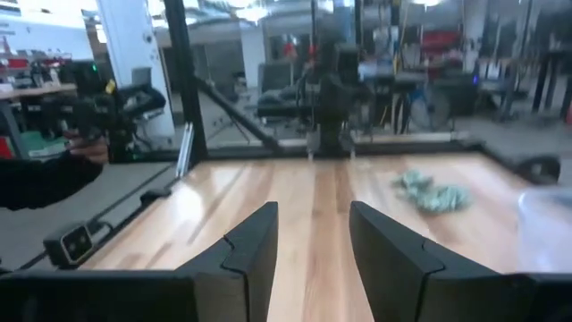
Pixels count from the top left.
Q1. what is distance of pixel (530, 239) to the camera
A1. Around 0.300 metres

Q2. what is distance of pixel (539, 148) to the camera
A2. Around 2.942 metres

Q3. what is distance of pixel (407, 164) to the camera
A3. Around 0.666 metres

Q4. what is distance of pixel (540, 117) to the camera
A4. Around 3.792 metres

Q5. what is distance of pixel (265, 131) to the camera
A5. Around 0.754 metres

